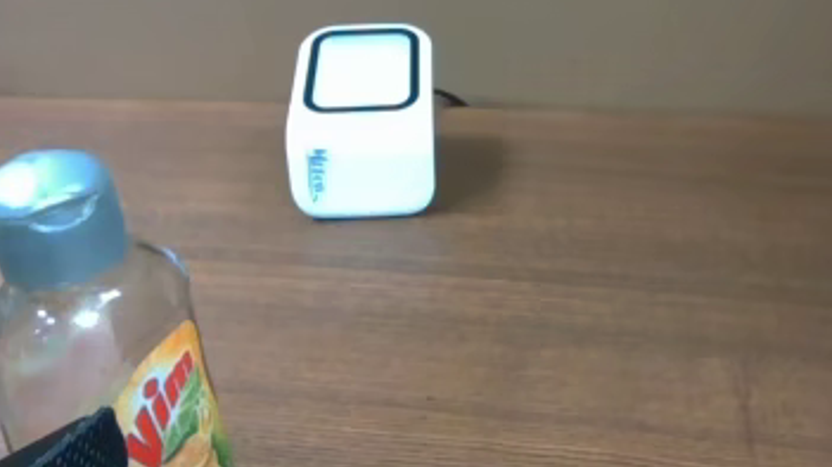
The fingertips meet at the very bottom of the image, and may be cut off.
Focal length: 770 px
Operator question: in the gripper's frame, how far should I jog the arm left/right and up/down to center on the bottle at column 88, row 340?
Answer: left 4.1in; down 1.9in
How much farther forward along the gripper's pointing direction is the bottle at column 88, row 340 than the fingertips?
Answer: 3.5in
